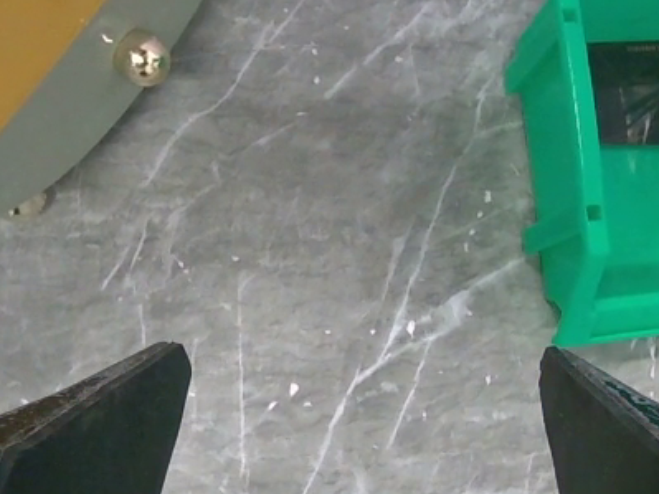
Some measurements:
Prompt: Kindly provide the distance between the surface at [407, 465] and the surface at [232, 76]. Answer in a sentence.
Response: distance from the surface at [407, 465] to the surface at [232, 76] is roughly 8.7 in

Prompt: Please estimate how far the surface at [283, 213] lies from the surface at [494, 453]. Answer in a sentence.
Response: The Euclidean distance from the surface at [283, 213] to the surface at [494, 453] measures 6.5 in.

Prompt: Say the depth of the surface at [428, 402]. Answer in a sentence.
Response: The distance from the camera to the surface at [428, 402] is 12.8 in.

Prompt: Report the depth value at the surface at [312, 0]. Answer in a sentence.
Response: Relative to the camera, the surface at [312, 0] sits at a depth of 14.2 in.

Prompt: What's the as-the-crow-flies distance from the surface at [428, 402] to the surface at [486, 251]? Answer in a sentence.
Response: In the real scene, the surface at [428, 402] and the surface at [486, 251] are separated by 3.4 in, point to point.

